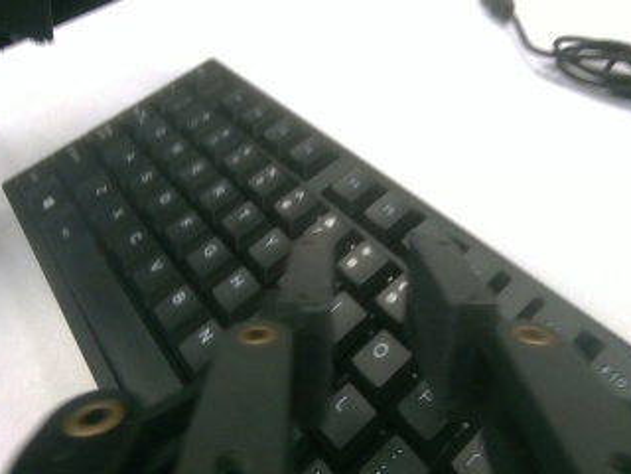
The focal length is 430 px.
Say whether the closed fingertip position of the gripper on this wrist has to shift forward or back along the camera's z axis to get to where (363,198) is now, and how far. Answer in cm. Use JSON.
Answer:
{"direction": "forward", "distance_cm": 5.1}

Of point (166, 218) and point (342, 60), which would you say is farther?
point (342, 60)

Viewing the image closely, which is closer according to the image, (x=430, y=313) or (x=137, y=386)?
(x=430, y=313)

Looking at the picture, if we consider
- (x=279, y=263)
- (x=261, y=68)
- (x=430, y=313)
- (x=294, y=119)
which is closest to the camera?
(x=430, y=313)

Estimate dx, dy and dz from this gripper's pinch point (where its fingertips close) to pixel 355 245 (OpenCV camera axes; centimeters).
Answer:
(0.1, -0.3, 4.2)

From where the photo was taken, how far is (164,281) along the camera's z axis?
15.8 centimetres

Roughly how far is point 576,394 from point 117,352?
13.7cm

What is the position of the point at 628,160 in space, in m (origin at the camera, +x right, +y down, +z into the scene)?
(0.137, -0.033, 0.182)

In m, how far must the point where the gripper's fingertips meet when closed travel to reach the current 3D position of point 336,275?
0.038

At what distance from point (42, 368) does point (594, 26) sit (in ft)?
1.075

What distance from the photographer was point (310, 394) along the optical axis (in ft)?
0.238

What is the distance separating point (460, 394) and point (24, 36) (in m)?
0.190

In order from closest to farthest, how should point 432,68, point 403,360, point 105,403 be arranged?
point 105,403 < point 403,360 < point 432,68

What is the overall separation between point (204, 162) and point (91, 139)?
0.230 ft

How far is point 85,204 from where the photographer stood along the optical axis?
19.0cm

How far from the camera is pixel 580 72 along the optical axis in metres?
0.213

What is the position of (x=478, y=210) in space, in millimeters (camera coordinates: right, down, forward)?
(69, -11, 179)

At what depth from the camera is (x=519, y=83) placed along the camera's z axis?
22.2cm

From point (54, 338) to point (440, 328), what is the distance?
0.531 feet

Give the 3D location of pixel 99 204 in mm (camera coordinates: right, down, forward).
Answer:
(-93, -14, 189)

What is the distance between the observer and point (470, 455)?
4.23 inches

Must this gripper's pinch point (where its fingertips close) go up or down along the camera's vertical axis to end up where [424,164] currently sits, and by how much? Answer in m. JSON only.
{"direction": "up", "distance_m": 0.040}

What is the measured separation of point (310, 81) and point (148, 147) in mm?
101

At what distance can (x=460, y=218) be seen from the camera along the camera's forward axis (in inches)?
7.01

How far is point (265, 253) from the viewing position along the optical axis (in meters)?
0.156

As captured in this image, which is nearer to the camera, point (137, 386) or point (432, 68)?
point (137, 386)

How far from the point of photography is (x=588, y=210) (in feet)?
0.557
